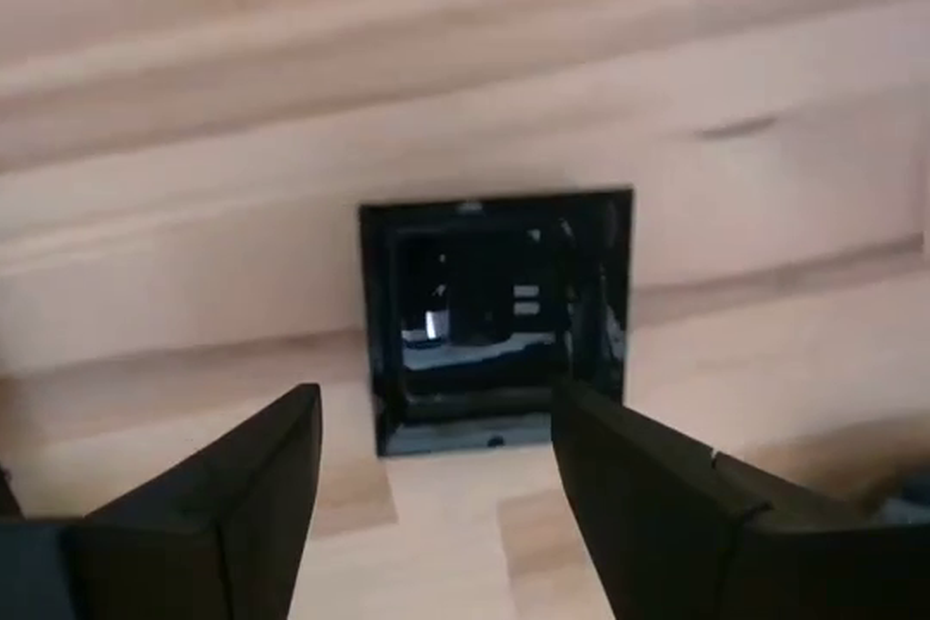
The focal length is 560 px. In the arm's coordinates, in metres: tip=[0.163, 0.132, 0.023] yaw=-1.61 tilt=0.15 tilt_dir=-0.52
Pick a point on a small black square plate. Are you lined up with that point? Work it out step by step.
Small black square plate: pixel (498, 272)
Spot straight below the gripper: (423, 369)
Error right in the image ≈ 0.018 m
Error up in the image ≈ 0.024 m
Image right, in the arm's axes = (cos(yaw), sin(yaw)) = (cos(-1.61), sin(-1.61)) = (-0.039, -0.999)
Image up, in the arm's axes = (-sin(yaw), cos(yaw)) = (0.999, -0.039)
Move = error right × image right + error up × image up = 0.018 × (-0.039, -0.999) + 0.024 × (0.999, -0.039) = (0.023, -0.019) m
New position = tip + move = (0.163, 0.132) + (0.023, -0.019) = (0.186, 0.113) m
Length of the move = √(0.023² + (-0.019)²) = 0.030 m
Lined up (within 0.02 m)? 0.030 ≥ 0.02, so no
